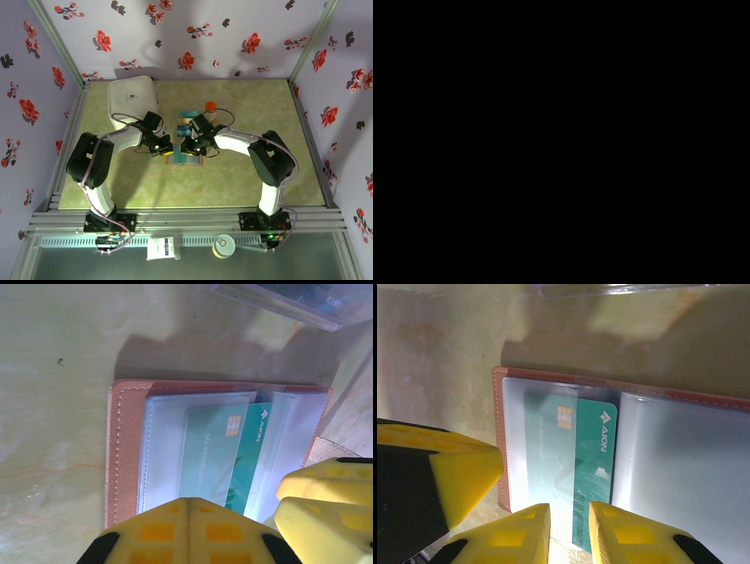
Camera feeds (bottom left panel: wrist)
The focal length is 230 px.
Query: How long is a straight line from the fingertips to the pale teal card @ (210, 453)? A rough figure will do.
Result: 1 inch.
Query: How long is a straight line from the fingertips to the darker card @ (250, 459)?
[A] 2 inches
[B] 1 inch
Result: [A] 2 inches
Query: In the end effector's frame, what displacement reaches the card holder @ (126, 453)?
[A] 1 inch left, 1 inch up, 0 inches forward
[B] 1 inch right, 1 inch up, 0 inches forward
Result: [A] 1 inch left, 1 inch up, 0 inches forward
